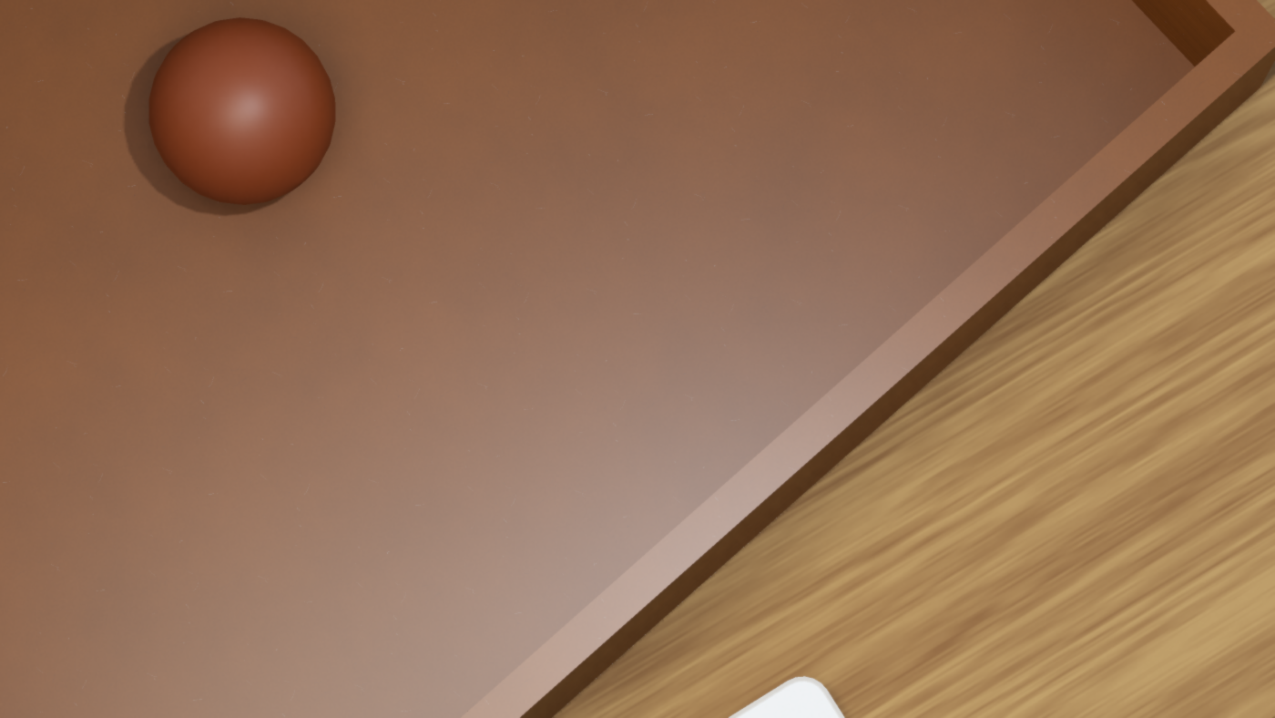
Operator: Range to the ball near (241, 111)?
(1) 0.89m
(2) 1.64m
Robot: 2
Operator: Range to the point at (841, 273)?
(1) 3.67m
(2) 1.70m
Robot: 2
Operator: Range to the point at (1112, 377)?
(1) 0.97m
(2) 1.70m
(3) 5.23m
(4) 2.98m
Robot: 2
